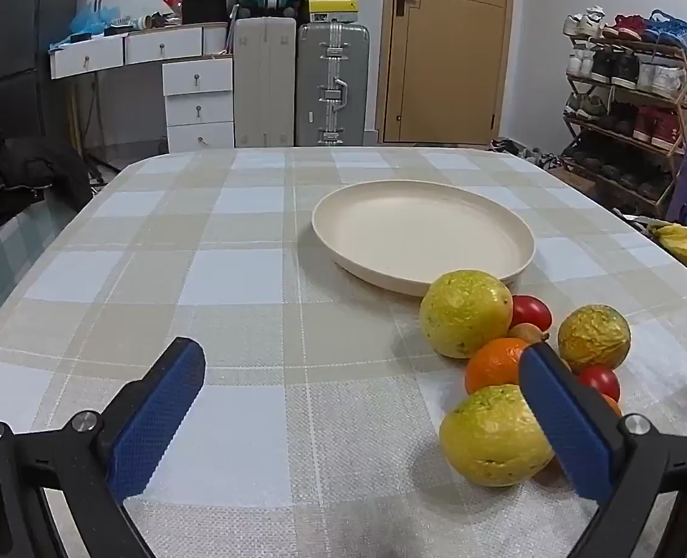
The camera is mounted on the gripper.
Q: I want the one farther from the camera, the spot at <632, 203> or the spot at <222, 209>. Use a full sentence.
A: In this photo, of the spot at <632, 203> and the spot at <222, 209>, the more distant one is the spot at <632, 203>.
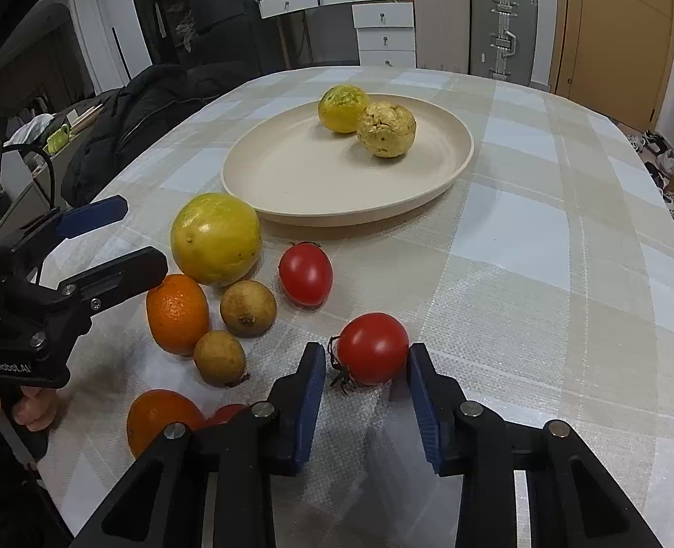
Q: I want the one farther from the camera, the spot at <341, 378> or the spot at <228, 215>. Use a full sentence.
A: In this photo, of the spot at <341, 378> and the spot at <228, 215>, the more distant one is the spot at <228, 215>.
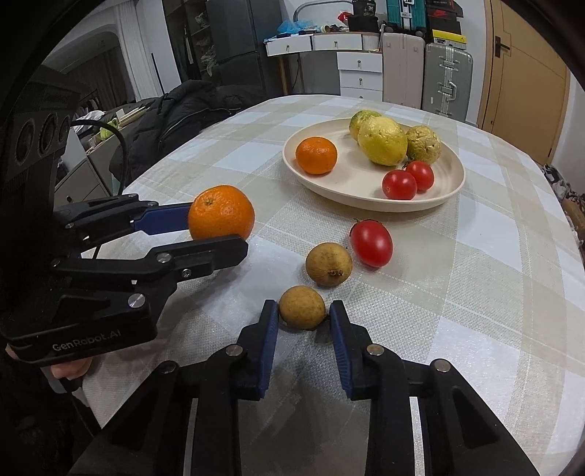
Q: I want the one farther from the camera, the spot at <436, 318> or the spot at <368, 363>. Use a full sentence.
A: In this photo, of the spot at <436, 318> and the spot at <368, 363>, the more distant one is the spot at <436, 318>.
